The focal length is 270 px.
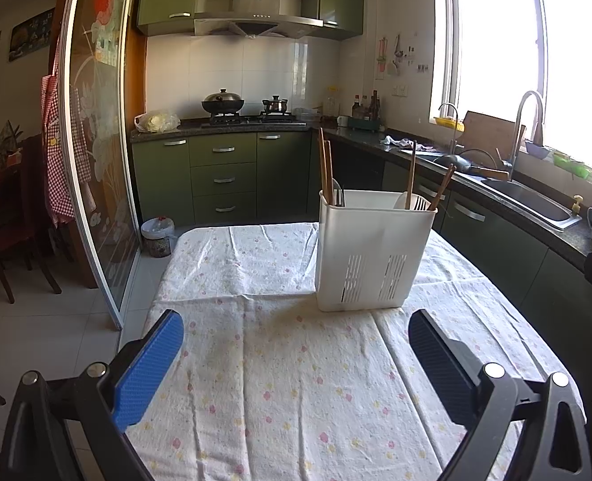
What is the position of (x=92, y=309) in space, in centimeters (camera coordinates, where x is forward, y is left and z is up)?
(121.5, 116.3, -40.1)

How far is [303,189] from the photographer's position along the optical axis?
2.132 meters

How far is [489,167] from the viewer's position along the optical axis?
1.012 m

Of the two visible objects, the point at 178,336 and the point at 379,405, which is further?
the point at 379,405

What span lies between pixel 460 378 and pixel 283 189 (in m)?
2.062

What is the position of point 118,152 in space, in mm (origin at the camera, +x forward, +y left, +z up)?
(1371, 1093, 539)

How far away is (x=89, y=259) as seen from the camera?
3.035ft

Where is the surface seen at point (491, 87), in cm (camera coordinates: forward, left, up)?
(108.9, -112.3, 87.6)

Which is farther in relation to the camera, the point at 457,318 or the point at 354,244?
the point at 457,318

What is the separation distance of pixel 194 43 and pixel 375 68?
1.514 m

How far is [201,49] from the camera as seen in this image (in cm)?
179.0

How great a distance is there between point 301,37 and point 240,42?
539mm

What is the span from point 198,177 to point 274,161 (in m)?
0.559

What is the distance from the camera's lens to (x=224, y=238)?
55.0 centimetres

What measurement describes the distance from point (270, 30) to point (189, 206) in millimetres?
1552

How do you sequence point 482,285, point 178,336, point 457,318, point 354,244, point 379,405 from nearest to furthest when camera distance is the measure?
1. point 178,336
2. point 379,405
3. point 354,244
4. point 457,318
5. point 482,285

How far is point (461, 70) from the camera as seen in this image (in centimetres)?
125.4

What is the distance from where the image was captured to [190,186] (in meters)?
1.829

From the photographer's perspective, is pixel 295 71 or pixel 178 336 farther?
pixel 295 71

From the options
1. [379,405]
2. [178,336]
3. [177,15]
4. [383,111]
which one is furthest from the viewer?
[383,111]

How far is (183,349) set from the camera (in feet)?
0.985

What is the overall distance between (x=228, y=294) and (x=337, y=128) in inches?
71.89

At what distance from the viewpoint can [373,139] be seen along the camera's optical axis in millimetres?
1499
